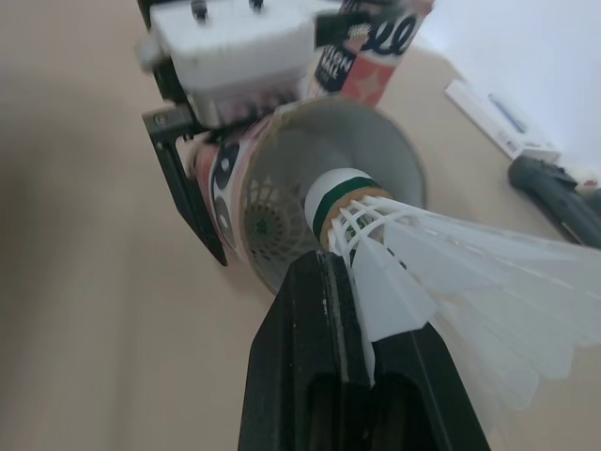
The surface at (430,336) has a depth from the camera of 63 mm.
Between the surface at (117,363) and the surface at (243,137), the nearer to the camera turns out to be the surface at (243,137).
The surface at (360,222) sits 95 mm from the camera.
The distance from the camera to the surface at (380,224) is 89 mm.
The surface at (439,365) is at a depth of 59 mm.
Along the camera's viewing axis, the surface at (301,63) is 125 mm out.
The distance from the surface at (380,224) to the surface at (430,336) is 33 mm.
